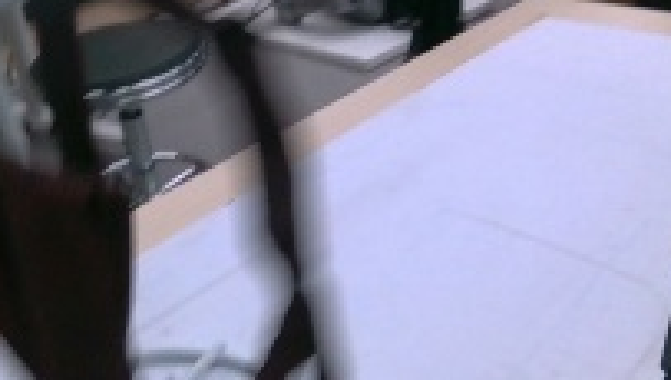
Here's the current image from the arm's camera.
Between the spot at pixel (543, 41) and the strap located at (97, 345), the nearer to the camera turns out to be the strap located at (97, 345).
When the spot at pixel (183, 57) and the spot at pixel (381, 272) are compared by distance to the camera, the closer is the spot at pixel (381, 272).
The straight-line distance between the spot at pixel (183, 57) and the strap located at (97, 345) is 1145 millimetres.
